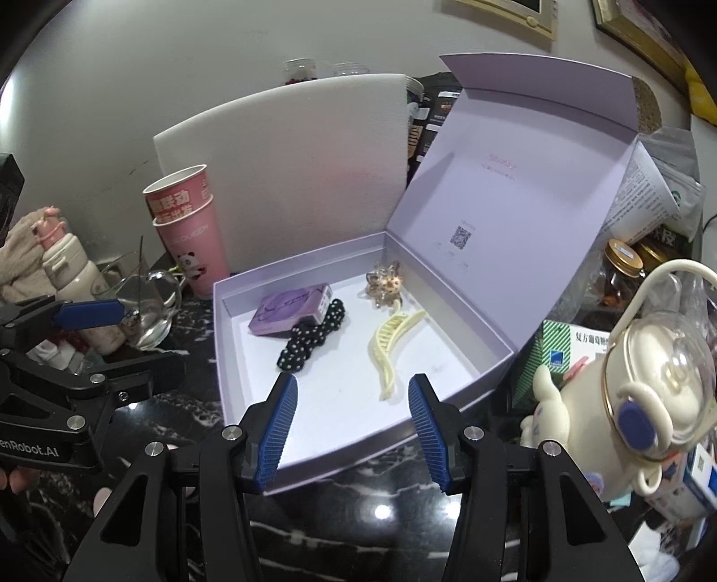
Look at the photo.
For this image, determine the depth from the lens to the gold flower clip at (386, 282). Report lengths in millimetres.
310 mm
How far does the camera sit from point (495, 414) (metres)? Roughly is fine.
0.21 m
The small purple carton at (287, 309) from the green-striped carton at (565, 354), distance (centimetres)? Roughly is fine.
26 cm
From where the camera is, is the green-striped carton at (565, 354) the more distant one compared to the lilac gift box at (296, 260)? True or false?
false
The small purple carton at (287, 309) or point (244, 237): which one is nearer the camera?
the small purple carton at (287, 309)
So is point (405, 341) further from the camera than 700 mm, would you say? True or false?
false
